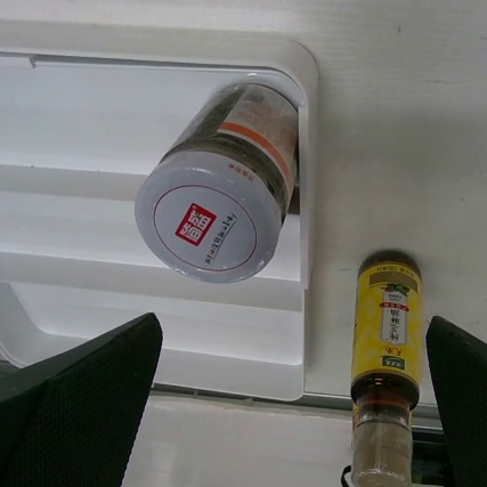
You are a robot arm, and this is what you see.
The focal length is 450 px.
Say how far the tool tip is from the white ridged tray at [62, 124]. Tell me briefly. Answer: Close to 21.9 cm.
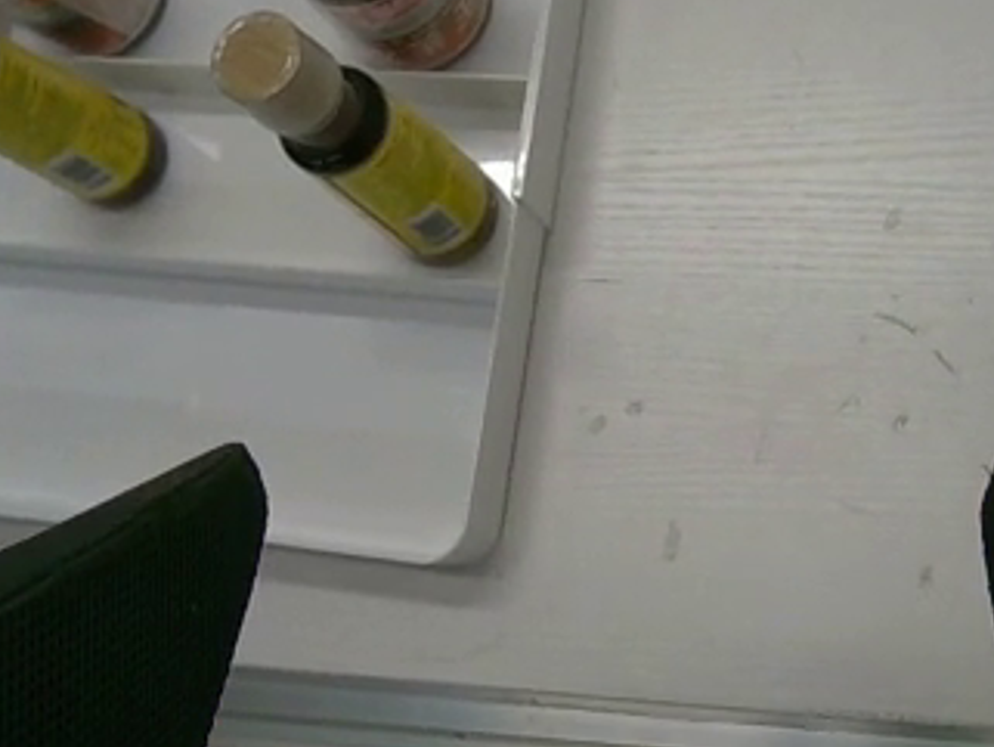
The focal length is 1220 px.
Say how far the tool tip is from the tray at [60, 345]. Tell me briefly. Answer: Close to 43.8 cm.
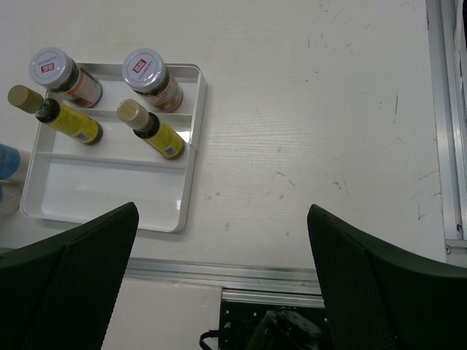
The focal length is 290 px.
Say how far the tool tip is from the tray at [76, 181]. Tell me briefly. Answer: Close to 42.8 cm.
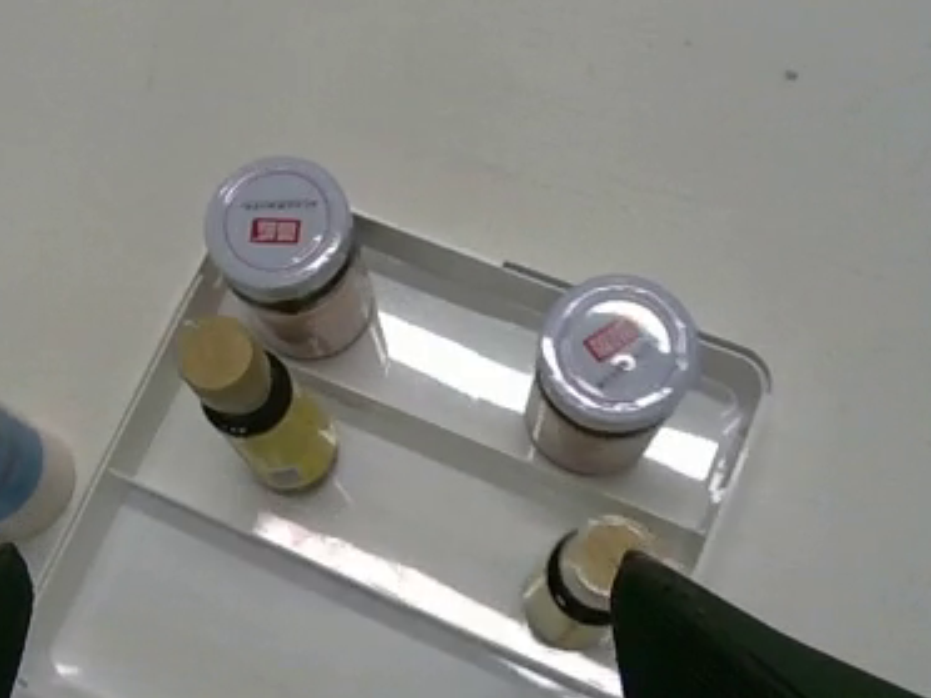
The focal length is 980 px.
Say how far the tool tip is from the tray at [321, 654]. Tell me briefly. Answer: Close to 32.1 cm.
